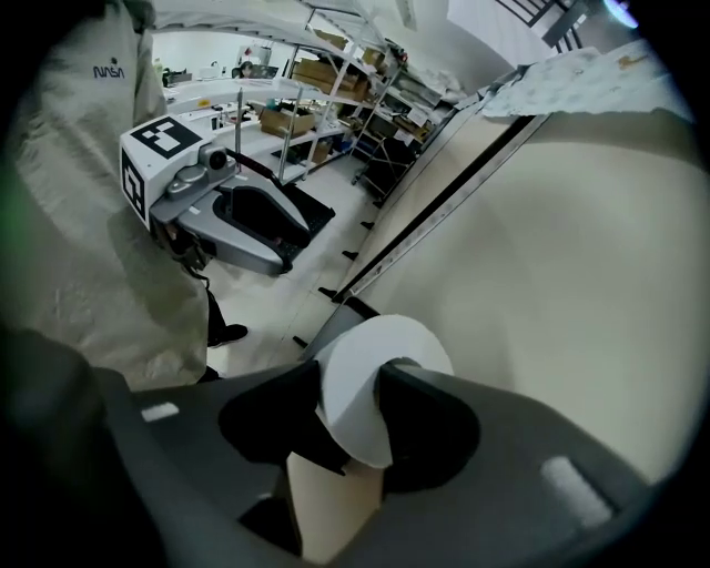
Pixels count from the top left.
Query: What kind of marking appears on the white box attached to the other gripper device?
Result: It bears black-and-white square fiducial-style patterns.
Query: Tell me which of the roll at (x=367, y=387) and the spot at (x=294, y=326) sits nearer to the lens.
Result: the roll at (x=367, y=387)
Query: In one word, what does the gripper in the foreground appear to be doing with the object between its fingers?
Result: Grasping
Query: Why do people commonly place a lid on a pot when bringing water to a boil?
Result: A lid traps heat and steam, which helps the water boil sooner.
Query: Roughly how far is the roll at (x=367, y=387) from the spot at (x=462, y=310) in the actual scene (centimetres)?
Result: 14.7 cm
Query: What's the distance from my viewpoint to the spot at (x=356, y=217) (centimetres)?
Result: 201.4 cm
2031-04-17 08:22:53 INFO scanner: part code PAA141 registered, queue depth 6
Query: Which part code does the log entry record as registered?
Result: The log entry records the part code PAA141 as registered.
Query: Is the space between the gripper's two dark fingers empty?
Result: No, it is not.
